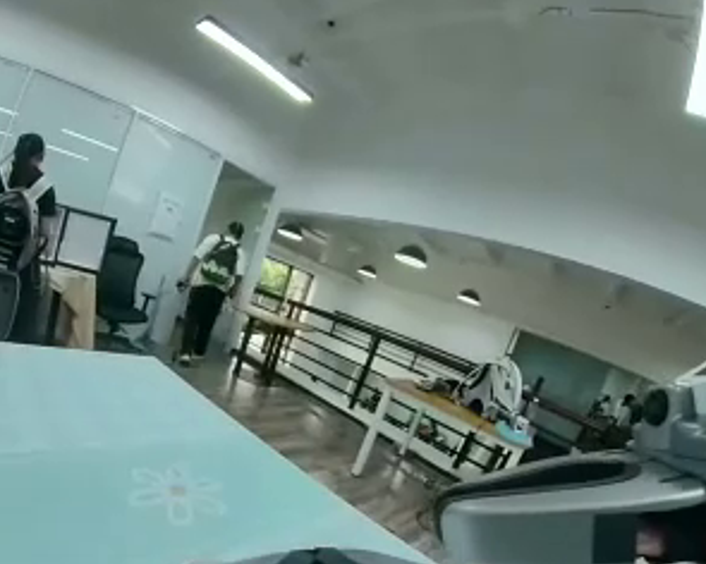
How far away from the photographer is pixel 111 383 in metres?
0.715

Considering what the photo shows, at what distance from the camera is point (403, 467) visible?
9.222 feet

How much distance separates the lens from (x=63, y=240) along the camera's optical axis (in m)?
2.196

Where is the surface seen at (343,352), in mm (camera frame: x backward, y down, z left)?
(-4209, 820, 104)

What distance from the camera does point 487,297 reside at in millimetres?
4399

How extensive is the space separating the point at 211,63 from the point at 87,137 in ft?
5.202

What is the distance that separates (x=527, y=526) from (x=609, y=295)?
445.7 cm

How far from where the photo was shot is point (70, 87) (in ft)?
8.657

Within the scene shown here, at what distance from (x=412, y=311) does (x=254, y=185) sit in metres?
2.684

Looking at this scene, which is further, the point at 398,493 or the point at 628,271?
the point at 628,271

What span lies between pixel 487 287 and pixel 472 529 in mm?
4595

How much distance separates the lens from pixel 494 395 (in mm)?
2129

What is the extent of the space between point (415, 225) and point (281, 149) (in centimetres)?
212.2

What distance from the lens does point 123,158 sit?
3.194 meters

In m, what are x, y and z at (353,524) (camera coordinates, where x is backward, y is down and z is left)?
(-0.524, 0.409, -0.010)

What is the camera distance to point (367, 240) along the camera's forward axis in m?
5.391

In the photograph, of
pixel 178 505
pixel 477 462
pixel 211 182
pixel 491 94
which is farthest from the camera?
pixel 211 182

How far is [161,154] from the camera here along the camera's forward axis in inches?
138.60

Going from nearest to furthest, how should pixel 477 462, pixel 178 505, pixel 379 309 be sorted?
pixel 178 505
pixel 477 462
pixel 379 309

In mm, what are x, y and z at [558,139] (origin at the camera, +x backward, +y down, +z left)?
(-3133, -1329, -1821)

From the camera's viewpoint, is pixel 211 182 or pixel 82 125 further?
pixel 211 182

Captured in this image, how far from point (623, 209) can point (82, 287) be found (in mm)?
4264

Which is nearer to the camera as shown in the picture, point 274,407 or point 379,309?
point 274,407
